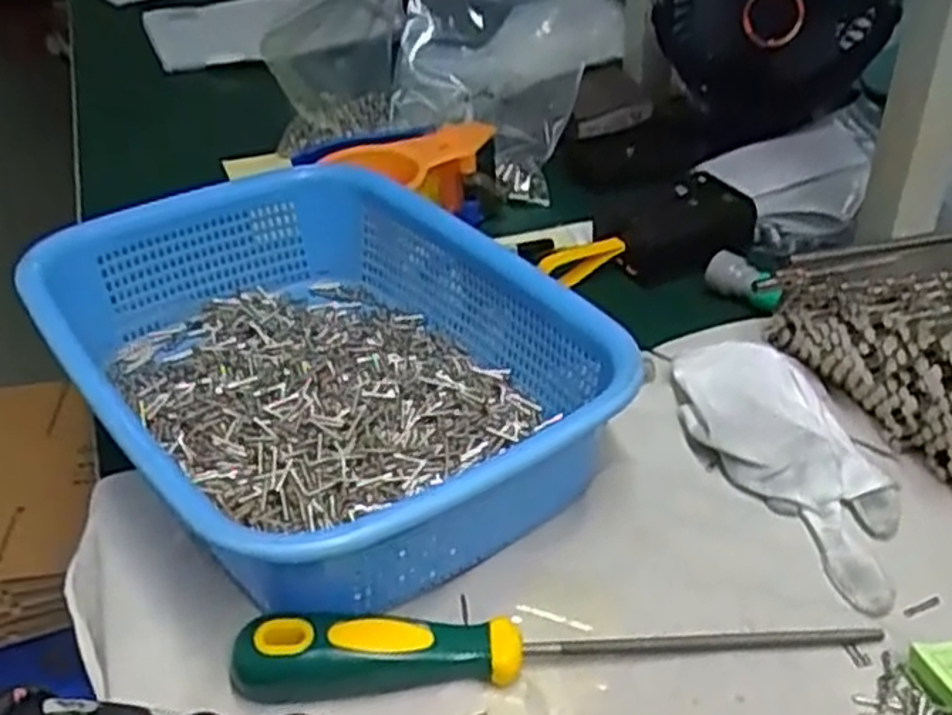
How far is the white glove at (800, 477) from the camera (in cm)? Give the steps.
Opposite edges: (671, 372), (895, 594)
True size ≈ 15.1 cm
Apparent size = √((895 − 671)² + (594 − 372)²) = 315 px
Focal length ≈ 920 px
Depth = focal length × true size / apparent size = 920 × 15.1 / 315 = 44.1 cm
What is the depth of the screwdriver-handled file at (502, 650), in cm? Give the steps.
Opposite edges: (233, 641), (876, 641)
True size ≈ 25.0 cm
Apparent size = 876 − 233 = 643 px
Depth = focal length × true size / apparent size = 920 × 25.0 / 643 = 35.8 cm
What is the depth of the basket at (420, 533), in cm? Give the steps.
Opposite edges: (191, 190), (496, 554)
True size ≈ 23.5 cm
Apparent size = √((496 − 191)² + (554 − 190)²) = 475 px
Depth = focal length × true size / apparent size = 920 × 23.5 / 475 = 45.5 cm
